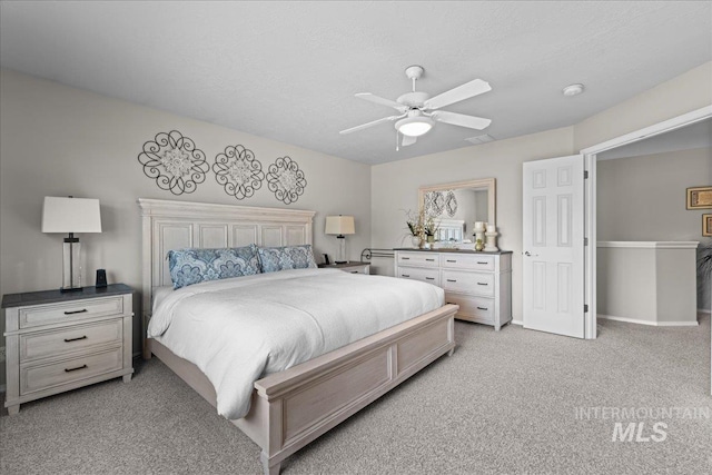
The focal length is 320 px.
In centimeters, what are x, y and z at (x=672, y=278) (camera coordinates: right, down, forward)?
(421, 55, 423)

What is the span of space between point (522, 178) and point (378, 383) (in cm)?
334

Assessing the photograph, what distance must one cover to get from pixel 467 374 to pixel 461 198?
2.78 meters

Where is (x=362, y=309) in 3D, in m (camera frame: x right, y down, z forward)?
(0.04, 0.51, 2.25)

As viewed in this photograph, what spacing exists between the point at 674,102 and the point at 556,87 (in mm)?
896

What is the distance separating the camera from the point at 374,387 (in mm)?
2201

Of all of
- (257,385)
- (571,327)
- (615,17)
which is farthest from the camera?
(571,327)

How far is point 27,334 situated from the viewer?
7.22ft

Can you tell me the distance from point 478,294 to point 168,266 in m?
3.67

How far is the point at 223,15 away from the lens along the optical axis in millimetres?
1881

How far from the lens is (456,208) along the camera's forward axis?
4.84m

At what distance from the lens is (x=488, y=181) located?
4500 millimetres

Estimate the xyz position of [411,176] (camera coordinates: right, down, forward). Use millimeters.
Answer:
(937, -1042, 5414)

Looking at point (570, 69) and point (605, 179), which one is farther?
point (605, 179)

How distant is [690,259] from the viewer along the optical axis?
13.8 feet

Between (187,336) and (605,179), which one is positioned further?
(605,179)

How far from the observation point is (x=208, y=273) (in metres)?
3.00

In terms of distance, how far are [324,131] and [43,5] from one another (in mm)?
2575

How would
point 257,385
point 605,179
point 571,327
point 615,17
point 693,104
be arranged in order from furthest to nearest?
point 605,179 → point 571,327 → point 693,104 → point 615,17 → point 257,385

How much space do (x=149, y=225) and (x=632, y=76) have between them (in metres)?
4.52

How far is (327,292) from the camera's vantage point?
8.09 ft

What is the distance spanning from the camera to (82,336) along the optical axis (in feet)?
7.92

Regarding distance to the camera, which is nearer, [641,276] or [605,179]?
[641,276]
